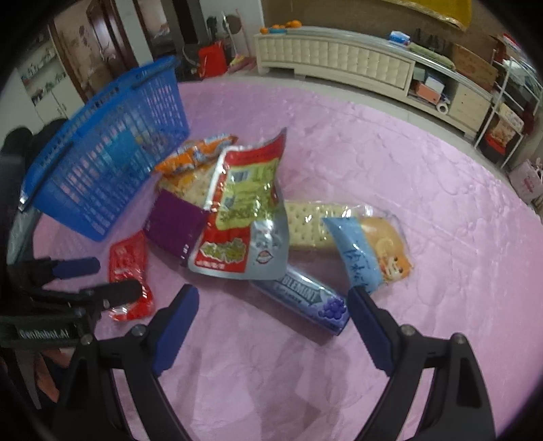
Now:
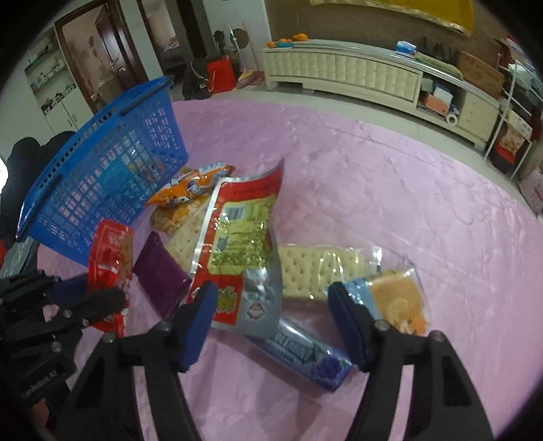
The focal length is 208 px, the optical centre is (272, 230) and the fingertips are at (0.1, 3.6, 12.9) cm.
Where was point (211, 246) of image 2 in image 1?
[219, 204]
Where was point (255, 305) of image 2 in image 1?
[263, 252]
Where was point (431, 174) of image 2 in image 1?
[417, 150]
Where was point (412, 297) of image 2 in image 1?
[397, 241]
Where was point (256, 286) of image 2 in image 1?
[263, 235]
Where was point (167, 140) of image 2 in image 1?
[172, 116]
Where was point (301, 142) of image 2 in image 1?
[297, 119]
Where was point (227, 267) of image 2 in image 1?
[236, 220]
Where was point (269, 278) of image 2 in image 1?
[275, 228]
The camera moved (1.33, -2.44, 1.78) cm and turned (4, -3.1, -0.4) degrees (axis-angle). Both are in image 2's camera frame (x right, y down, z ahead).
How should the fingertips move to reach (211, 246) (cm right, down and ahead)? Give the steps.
Same point in image 1: (219, 204)
Lens distortion: too large to triangulate
Estimated depth ≈ 17.3 cm
Right of the camera = (x - centre x) * depth / focal length = (211 - 272) * 17.3 / 208 = -5.1 cm
Down from the camera = (y - centre y) * depth / focal length = (246 - 230) * 17.3 / 208 = 1.3 cm
From the fingertips = (right, down, depth) - fingertips = (-5.1, 1.3, 17.3) - (0.1, 3.6, 12.9) = (-5.2, -2.3, 4.4) cm
Would closing now pinch that exact spot? no
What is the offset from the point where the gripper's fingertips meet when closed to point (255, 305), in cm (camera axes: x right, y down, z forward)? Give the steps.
Same point in image 1: (263, 252)
Lens distortion: too large to triangulate
Estimated depth ≈ 13.6 cm
Right of the camera ≈ -1.2 cm
Down from the camera ≈ 5.1 cm
From the fingertips = (right, down, depth) - fingertips = (-1.2, 5.1, 13.6) - (0.1, 3.6, 12.9) = (-1.3, 1.5, 0.7) cm
Would closing now pinch that exact spot? maybe
